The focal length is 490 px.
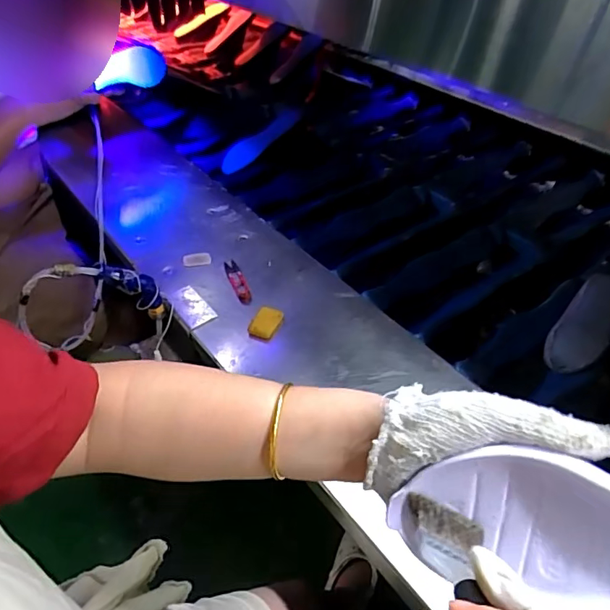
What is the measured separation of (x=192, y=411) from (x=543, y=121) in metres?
1.355

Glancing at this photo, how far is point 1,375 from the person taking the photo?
26.4 centimetres

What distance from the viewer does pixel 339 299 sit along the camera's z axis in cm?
73.0

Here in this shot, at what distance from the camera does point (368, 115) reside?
1.427 m

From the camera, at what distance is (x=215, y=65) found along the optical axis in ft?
5.388

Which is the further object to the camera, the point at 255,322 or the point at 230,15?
the point at 230,15

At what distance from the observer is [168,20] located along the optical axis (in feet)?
5.959

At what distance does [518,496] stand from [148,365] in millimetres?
244

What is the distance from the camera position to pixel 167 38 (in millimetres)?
1919

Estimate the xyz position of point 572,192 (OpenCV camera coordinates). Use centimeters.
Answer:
(62.6, -26.4, 113.0)

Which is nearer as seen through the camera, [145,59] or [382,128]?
[145,59]

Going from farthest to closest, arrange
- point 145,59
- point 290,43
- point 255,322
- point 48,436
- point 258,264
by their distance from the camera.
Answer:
point 290,43 > point 145,59 > point 258,264 > point 255,322 > point 48,436

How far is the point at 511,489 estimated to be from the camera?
0.260m

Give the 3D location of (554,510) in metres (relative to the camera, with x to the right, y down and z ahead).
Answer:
(0.130, 0.107, 0.248)

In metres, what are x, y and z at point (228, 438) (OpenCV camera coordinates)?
(-0.048, 0.083, 0.303)

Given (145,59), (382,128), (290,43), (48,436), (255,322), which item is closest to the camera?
(48,436)

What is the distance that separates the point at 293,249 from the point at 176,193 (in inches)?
12.32

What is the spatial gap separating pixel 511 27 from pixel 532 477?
2.247 metres

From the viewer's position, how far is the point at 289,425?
298 mm

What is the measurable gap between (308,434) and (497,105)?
1.379 metres

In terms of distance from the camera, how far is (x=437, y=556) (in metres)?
0.253

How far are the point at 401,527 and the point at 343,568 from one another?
895 millimetres

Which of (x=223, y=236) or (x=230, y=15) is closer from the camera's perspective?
(x=223, y=236)
